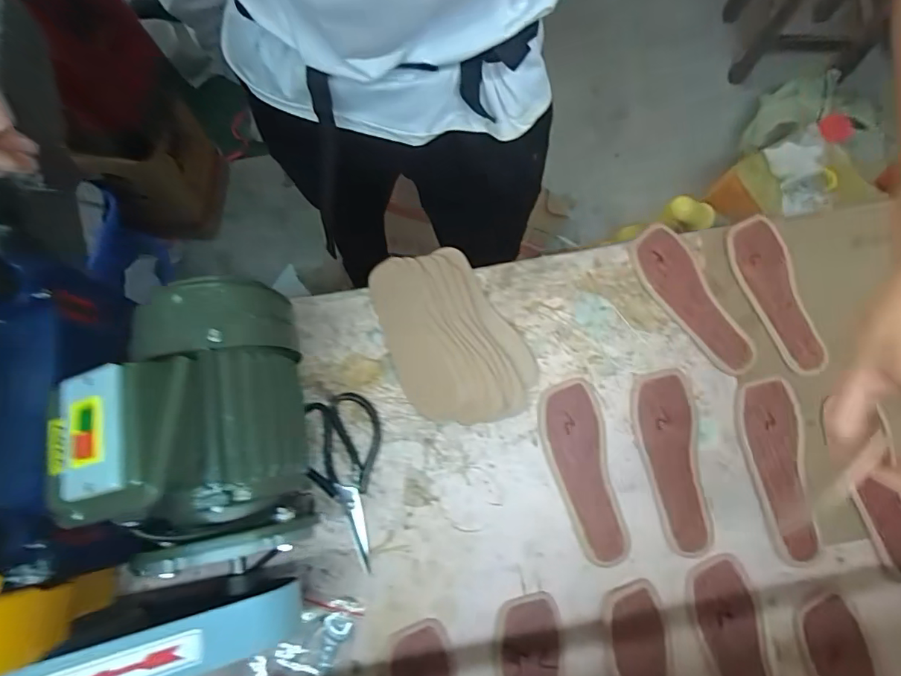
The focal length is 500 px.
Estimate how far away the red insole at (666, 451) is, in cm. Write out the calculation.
Opposite edges: (655, 372), (692, 555)
True span ≈ 21.2 cm
Span in the image = √((692 - 655)² + (555 - 372)²) = 187 px
Depth = focal length × true span / span in the image = 500 × 21.2 / 187 = 56.7 cm
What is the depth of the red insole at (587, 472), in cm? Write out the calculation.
Opposite edges: (561, 383), (603, 565)
True span ≈ 20.9 cm
Span in the image = √((603 - 561)² + (565 - 383)²) = 187 px
Depth = focal length × true span / span in the image = 500 × 20.9 / 187 = 55.9 cm
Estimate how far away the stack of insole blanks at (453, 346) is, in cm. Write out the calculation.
Opposite edges: (425, 254), (485, 422)
True span ≈ 20.9 cm
Span in the image = √((485 - 425)² + (422 - 254)²) = 178 px
Depth = focal length × true span / span in the image = 500 × 20.9 / 178 = 58.7 cm
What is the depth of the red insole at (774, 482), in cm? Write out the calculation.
Opposite edges: (761, 380), (791, 561)
True span ≈ 20.4 cm
Span in the image = √((791 - 761)² + (561 - 380)²) = 183 px
Depth = focal length × true span / span in the image = 500 × 20.4 / 183 = 55.7 cm
